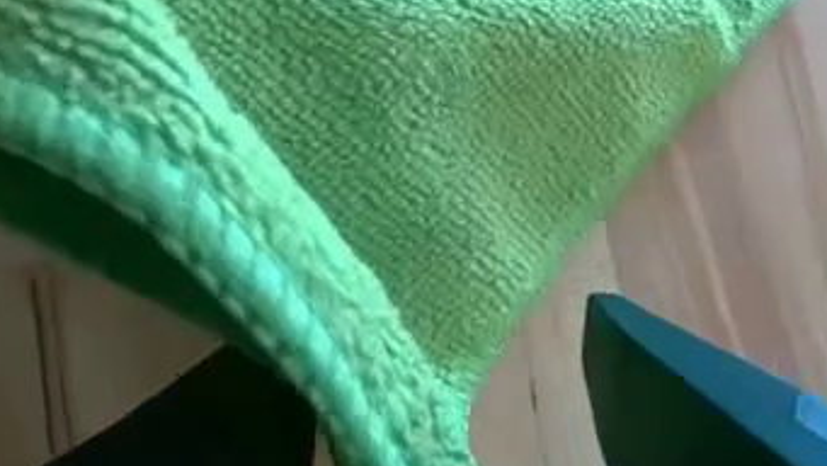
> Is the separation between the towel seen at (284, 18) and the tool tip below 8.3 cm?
yes
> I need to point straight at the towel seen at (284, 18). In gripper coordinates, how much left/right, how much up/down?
left 2.5 cm / up 3.9 cm
